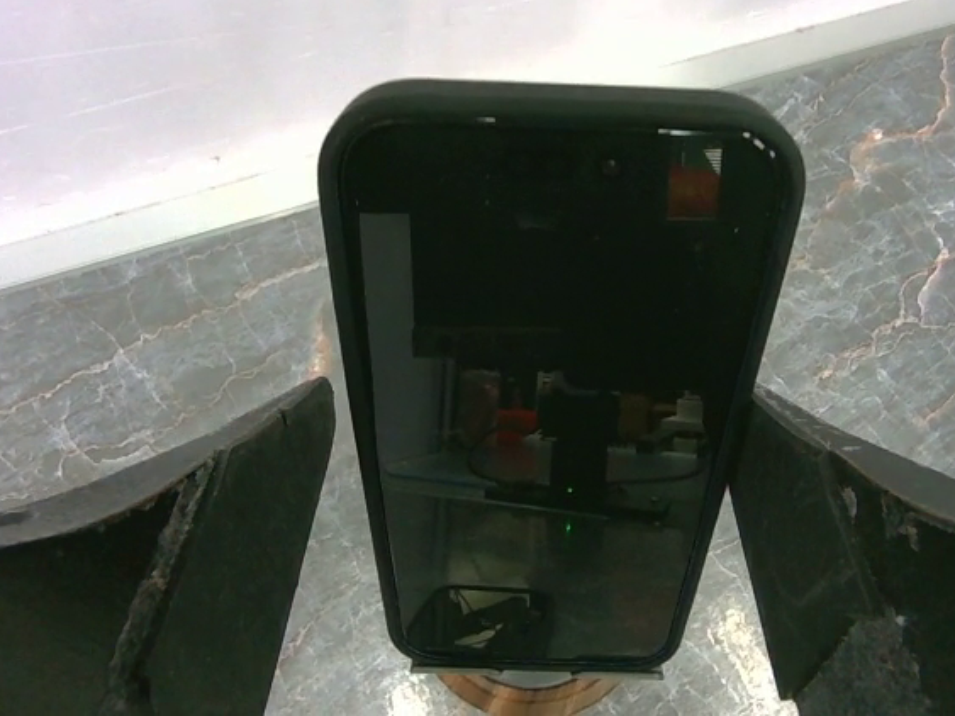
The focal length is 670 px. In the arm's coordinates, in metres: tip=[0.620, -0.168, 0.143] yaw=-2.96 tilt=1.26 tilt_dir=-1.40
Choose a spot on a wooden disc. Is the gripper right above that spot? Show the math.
Wooden disc: pixel (580, 691)
Where the gripper would land: (524, 394)
Gap right in the picture ≈ 0.021 m
Gap up in the picture ≈ -0.077 m
Picture right, in the arm's axes = (cos(yaw), sin(yaw)) = (cos(-2.96), sin(-2.96)) = (-0.984, -0.181)
Picture up, in the arm's axes = (-sin(yaw), cos(yaw)) = (0.181, -0.984)
Move = gap right · picture right + gap up · picture up = 0.021 · (-0.984, -0.181) + (-0.077) · (0.181, -0.984) = (-0.035, 0.072) m
New position = tip + move = (0.620, -0.168) + (-0.035, 0.072) = (0.585, -0.096) m
Length of the move = √((-0.035)² + 0.072²) = 0.080 m
Lined up (within 0.02 m)? 0.080 ≥ 0.02, so no
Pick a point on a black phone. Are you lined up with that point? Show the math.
Black phone: pixel (558, 257)
Where the gripper would land: (524, 394)
Gap right in the picture ≈ 0.006 m
Gap up in the picture ≈ 0.008 m
Picture right, in the arm's axes = (cos(yaw), sin(yaw)) = (cos(-2.96), sin(-2.96)) = (-0.984, -0.181)
Picture up, in the arm's axes = (-sin(yaw), cos(yaw)) = (0.181, -0.984)
Move = gap right · picture right + gap up · picture up = 0.006 · (-0.984, -0.181) + 0.008 · (0.181, -0.984) = (-0.004, -0.009) m
New position = tip + move = (0.620, -0.168) + (-0.004, -0.009) = (0.616, -0.177) m
Length of the move = √((-0.004)² + (-0.009)²) = 0.010 m
Lined up (within 0.02 m)? 0.010 < 0.02, so yes
